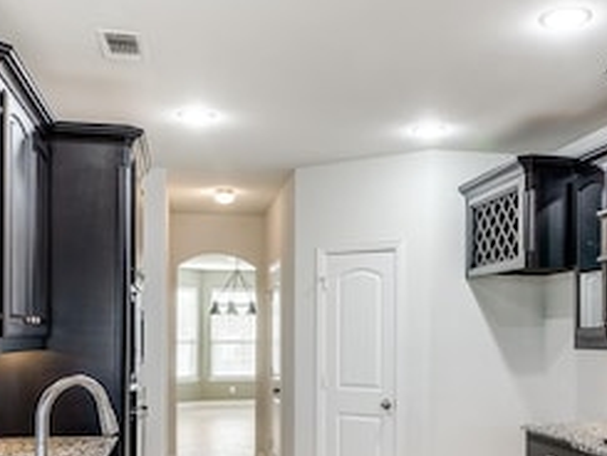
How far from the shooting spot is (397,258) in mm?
5496

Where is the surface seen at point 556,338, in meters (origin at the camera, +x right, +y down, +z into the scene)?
(1.68, 0.73, 5.28)

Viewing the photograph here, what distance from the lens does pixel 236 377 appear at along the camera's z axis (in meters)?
15.0

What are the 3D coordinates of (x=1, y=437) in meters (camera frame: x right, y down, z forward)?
(-1.38, 0.97, 3.76)

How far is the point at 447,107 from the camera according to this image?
4.52m

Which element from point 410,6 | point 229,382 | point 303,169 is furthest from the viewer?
point 229,382

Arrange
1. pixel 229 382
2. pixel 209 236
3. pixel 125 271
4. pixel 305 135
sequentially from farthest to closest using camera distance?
1. pixel 229 382
2. pixel 209 236
3. pixel 305 135
4. pixel 125 271

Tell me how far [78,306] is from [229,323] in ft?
37.0

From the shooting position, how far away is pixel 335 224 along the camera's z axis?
5898 mm

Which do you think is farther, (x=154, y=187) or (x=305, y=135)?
(x=154, y=187)

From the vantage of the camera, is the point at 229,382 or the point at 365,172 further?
the point at 229,382

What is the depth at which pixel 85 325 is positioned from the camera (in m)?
3.82

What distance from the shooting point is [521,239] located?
4.57 meters

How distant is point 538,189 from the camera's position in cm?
456

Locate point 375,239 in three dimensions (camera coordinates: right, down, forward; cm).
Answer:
(50, 9, 563)

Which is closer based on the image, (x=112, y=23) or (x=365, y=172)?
(x=112, y=23)

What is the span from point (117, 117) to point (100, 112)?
12cm

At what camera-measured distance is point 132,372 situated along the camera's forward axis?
3968 mm

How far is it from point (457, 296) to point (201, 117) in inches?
78.8

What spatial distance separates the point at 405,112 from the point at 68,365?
224 centimetres

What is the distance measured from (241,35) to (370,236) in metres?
2.45

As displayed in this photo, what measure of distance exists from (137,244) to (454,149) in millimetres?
2333

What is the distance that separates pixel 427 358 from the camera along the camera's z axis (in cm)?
528
